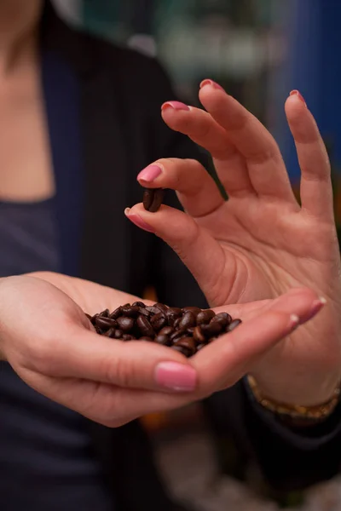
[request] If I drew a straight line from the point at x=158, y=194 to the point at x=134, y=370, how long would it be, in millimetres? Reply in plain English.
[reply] It comes to 97 millimetres.
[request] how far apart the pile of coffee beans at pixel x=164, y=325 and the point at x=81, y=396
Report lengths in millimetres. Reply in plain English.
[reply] Around 64 millimetres, point to point.
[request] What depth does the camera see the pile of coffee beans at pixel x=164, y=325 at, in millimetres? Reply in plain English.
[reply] It's about 372 millimetres away.
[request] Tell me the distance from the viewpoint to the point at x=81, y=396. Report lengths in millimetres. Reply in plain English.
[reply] Depth: 320 millimetres.
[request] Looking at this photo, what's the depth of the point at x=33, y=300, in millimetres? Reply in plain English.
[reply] 338 millimetres.
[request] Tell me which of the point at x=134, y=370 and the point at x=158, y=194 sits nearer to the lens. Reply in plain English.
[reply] The point at x=134, y=370 is in front.
